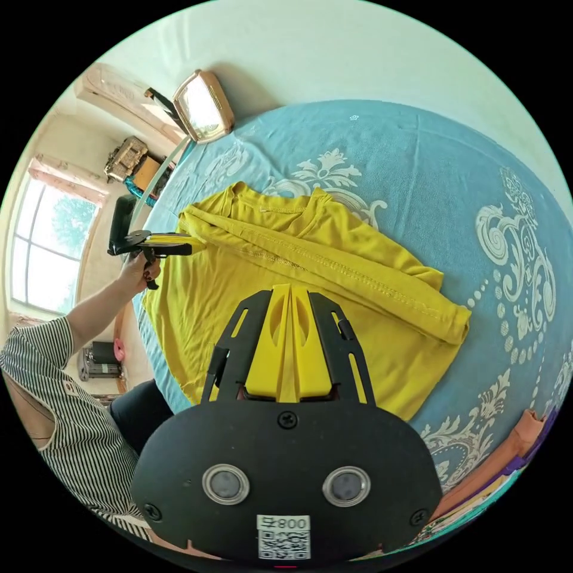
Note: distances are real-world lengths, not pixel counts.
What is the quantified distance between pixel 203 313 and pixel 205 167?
61.6 cm

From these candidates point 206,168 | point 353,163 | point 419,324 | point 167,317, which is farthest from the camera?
point 206,168

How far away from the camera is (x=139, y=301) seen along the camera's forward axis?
54.3 centimetres

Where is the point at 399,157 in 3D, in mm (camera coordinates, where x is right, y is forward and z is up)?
(199, 202, 240)

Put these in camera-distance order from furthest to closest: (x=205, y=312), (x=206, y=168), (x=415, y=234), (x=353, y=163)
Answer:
(x=206, y=168), (x=205, y=312), (x=353, y=163), (x=415, y=234)

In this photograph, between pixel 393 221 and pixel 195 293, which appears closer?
pixel 393 221

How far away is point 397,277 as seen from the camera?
170 millimetres

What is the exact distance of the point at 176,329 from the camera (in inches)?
14.06

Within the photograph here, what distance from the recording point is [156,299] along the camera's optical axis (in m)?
0.408

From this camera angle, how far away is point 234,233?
0.999 ft

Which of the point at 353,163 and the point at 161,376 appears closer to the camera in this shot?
the point at 353,163

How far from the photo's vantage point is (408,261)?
176 millimetres

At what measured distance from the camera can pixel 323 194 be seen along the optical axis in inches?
9.39

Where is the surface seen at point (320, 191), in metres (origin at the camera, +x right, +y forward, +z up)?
(0.052, 0.244, 0.163)

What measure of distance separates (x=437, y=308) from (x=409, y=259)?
0.070 meters

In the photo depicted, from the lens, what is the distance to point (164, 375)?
35.5cm

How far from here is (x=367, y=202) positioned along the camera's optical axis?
223 mm

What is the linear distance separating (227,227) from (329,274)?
0.772 feet

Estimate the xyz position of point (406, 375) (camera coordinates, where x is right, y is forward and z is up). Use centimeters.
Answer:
(13.5, 14.9, -9.5)

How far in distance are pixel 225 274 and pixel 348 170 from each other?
30.5 cm

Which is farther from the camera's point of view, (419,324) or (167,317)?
(167,317)

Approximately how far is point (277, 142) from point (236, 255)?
0.347m

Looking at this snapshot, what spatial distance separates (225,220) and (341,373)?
1.168 feet
